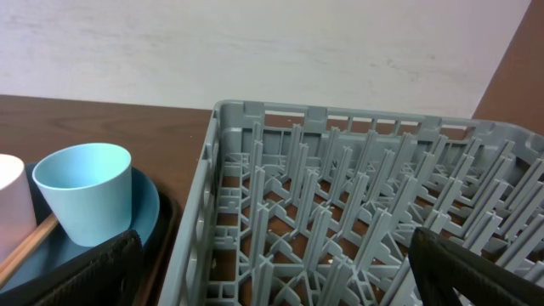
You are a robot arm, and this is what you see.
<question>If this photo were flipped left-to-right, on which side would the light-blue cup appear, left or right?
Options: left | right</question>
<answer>right</answer>
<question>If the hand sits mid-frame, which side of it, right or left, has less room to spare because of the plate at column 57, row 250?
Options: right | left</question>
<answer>left</answer>
